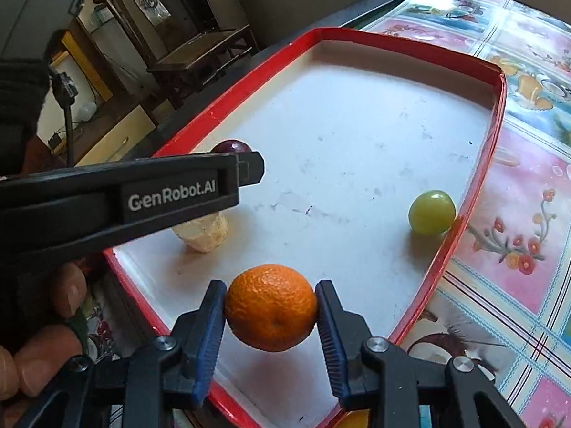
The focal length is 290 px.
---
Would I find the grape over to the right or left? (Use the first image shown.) Right
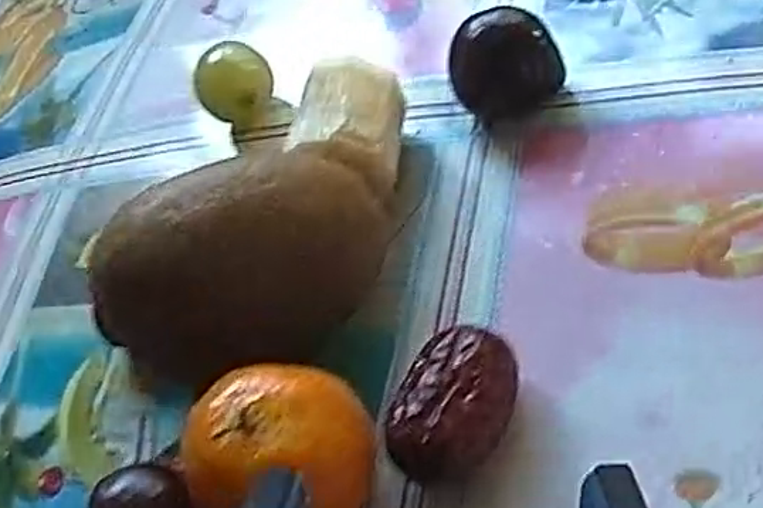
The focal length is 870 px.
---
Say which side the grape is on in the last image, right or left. Left
